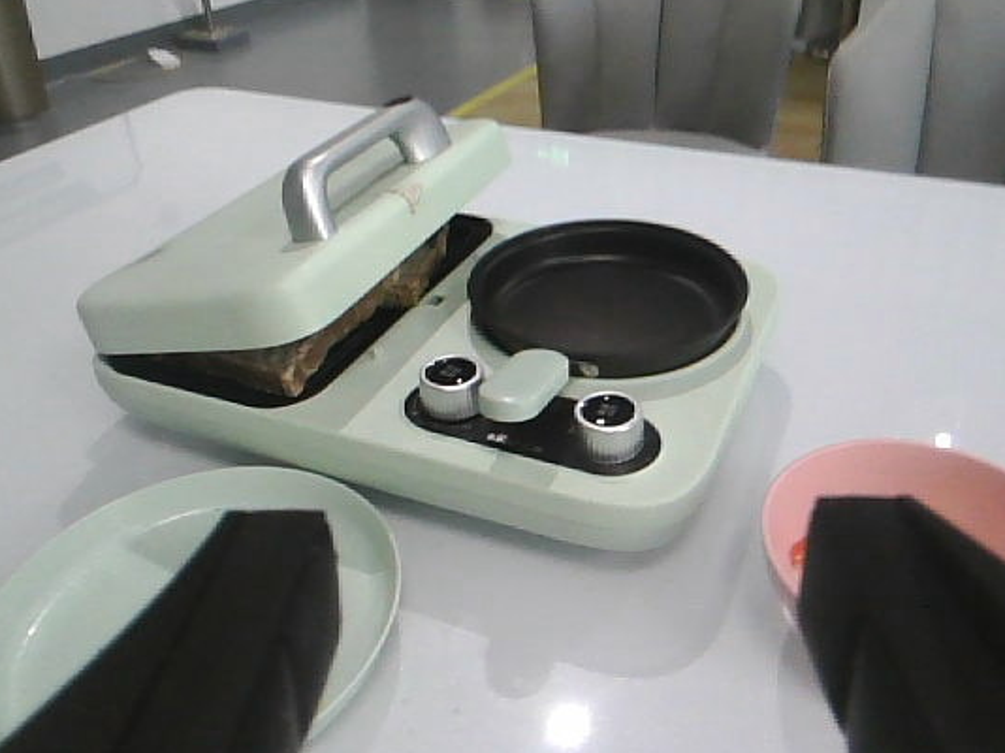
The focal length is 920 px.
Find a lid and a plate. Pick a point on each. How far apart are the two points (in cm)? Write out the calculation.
Lid: pixel (279, 262), depth ≈ 45.7 cm
Plate: pixel (78, 592), depth ≈ 44.4 cm
Offset in the image plane ≈ 18.2 cm
Depth offset = 45.7 − 44.4 = 1.3 cm
Distance = √(offset in the image plane² + depth offset²) = √(18.2² + 1.3²) = 18.2 cm
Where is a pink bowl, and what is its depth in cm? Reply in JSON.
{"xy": [990, 503], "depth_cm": 42.2}
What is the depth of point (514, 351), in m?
0.50
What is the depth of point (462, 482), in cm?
43.7
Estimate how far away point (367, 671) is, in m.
0.38
